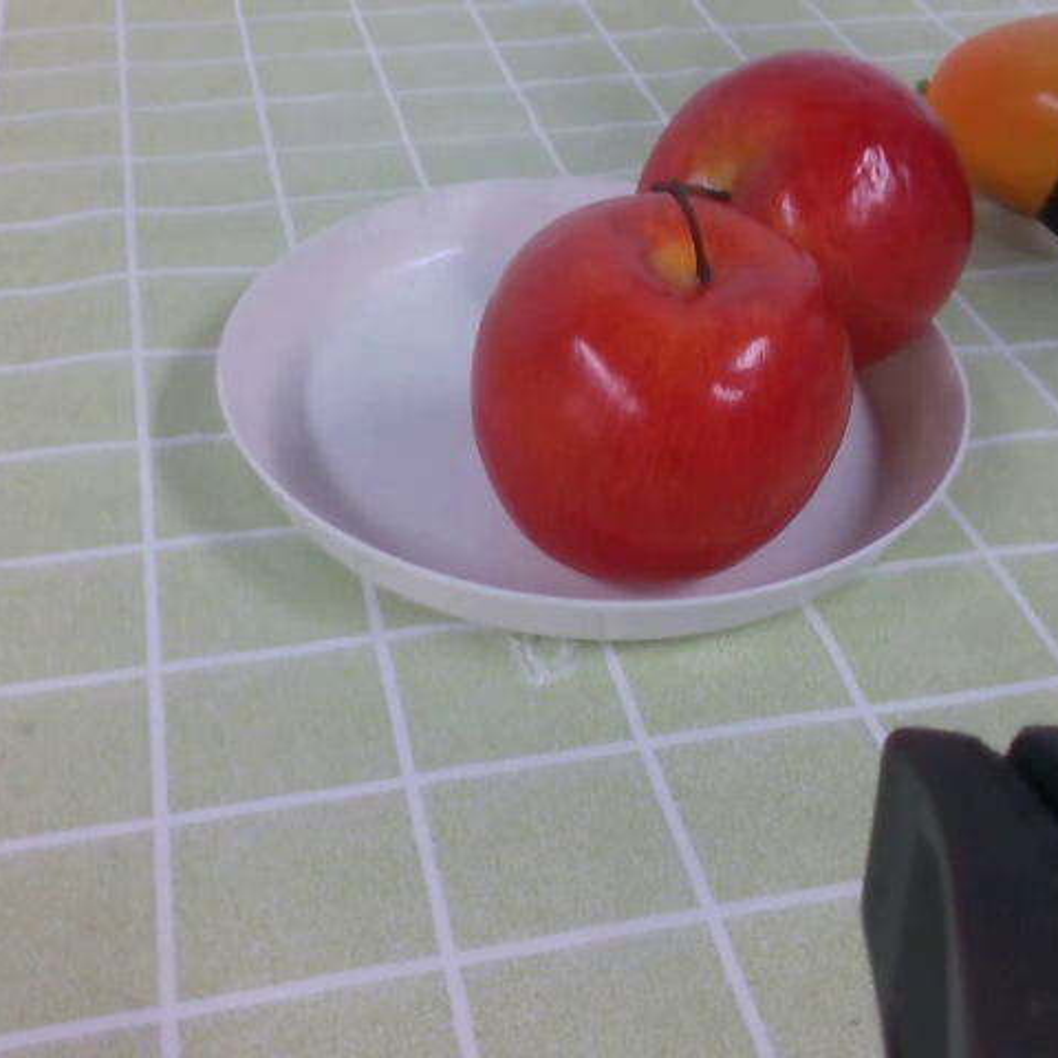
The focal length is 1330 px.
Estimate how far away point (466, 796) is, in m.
0.261
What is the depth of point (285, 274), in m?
0.364
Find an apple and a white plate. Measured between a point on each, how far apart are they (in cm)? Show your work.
Apple: pixel (664, 364), depth ≈ 25.2 cm
White plate: pixel (344, 347), depth ≈ 36.7 cm
Offset in the image plane ≈ 7.5 cm
Depth offset = 36.7 - 25.2 = 11.5 cm
Total distance = √(offset in the image plane² + depth offset²) = √(7.5² + 11.5²) = 13.7 cm
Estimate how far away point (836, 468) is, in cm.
33.2
